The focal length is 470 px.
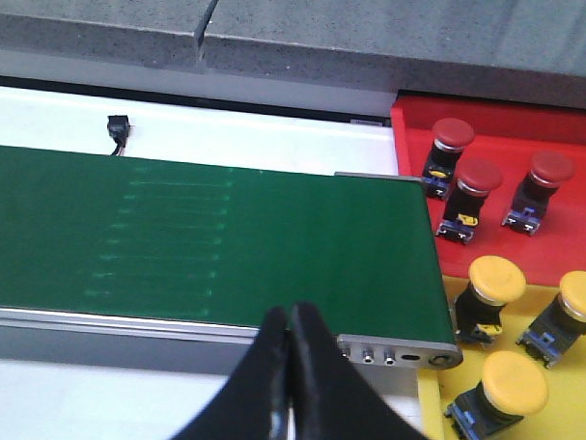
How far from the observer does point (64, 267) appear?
0.319 meters

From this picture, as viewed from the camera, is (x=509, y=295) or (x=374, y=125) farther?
(x=374, y=125)

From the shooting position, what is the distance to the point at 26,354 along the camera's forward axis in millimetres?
337

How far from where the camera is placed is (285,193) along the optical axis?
0.382 meters

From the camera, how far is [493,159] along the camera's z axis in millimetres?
532

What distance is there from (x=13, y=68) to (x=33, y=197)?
28.3cm

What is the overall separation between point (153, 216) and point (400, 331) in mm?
193

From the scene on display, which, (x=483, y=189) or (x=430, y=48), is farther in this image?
(x=430, y=48)

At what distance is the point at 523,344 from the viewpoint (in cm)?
37.7

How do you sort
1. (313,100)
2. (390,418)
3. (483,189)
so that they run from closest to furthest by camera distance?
(390,418)
(483,189)
(313,100)

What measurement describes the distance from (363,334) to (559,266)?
0.779 ft

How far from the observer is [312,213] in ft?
1.214

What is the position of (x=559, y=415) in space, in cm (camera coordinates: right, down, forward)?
(19.0, 13.9, 34.5)

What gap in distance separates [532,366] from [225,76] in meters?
0.414

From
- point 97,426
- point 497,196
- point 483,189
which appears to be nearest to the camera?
point 97,426

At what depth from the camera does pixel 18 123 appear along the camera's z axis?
1.694 feet

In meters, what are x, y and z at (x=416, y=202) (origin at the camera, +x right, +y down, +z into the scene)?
(0.100, -0.014, 0.386)

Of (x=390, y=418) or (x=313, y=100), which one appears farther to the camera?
(x=313, y=100)

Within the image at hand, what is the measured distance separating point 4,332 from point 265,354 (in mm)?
292

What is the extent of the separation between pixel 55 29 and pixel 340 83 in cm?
30.4

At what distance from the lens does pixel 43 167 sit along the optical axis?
1.242 feet

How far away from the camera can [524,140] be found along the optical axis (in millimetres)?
560

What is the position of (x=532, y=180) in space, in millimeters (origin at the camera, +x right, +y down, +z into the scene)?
(212, -35, 426)
